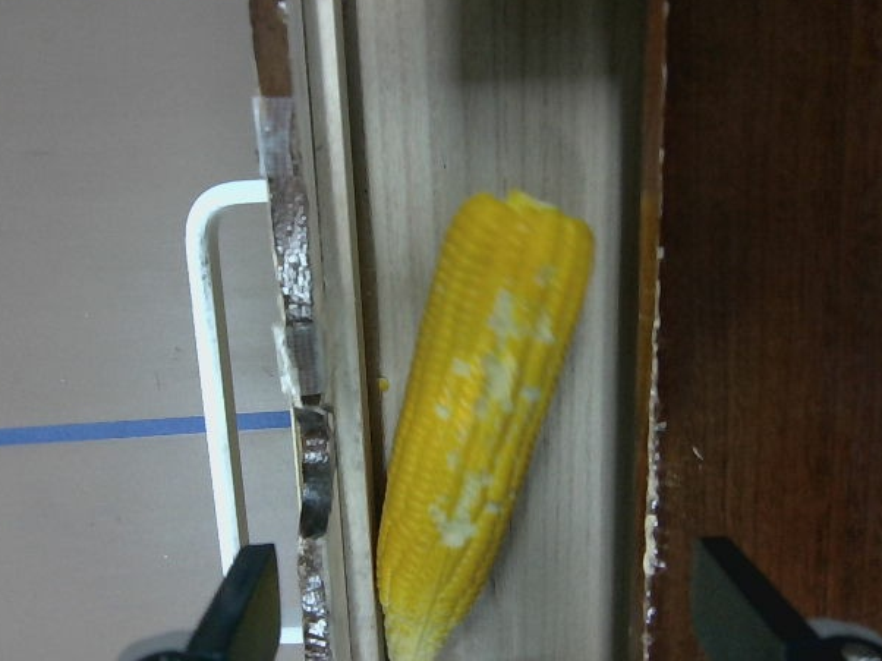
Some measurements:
Query: Ignoring left-right and up-down, how far ahead of the fingers along the tool axis is the corn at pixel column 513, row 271?
Options: 2.7 centimeters | 5.4 centimeters
Result: 5.4 centimeters
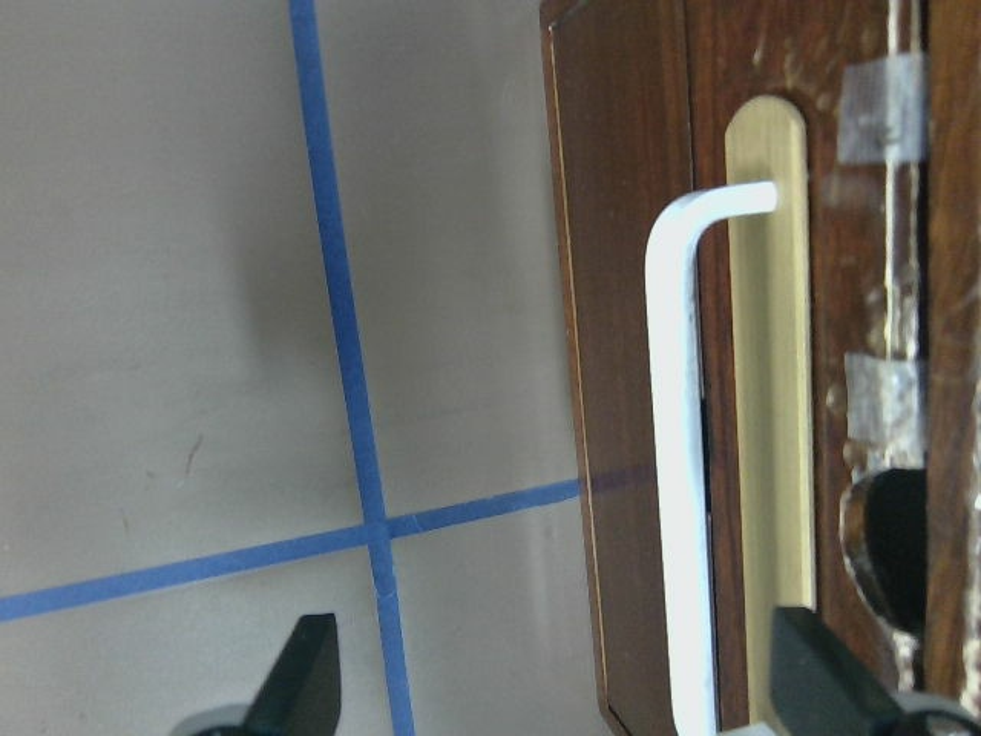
Query: Ignoring left-right and up-down, how far ahead of the fingers along the tool axis is the white handle?
Options: 2.4 centimeters | 1.2 centimeters | 0.6 centimeters | 4.8 centimeters
Result: 2.4 centimeters
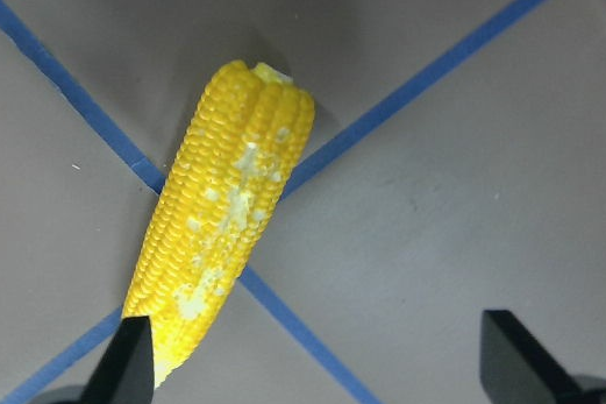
Query: Ignoring left-right and up-down, how far ahead of the fingers along the tool axis is the corn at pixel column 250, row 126?
Options: 7.3 centimeters | 3.3 centimeters | 1.5 centimeters
Result: 7.3 centimeters
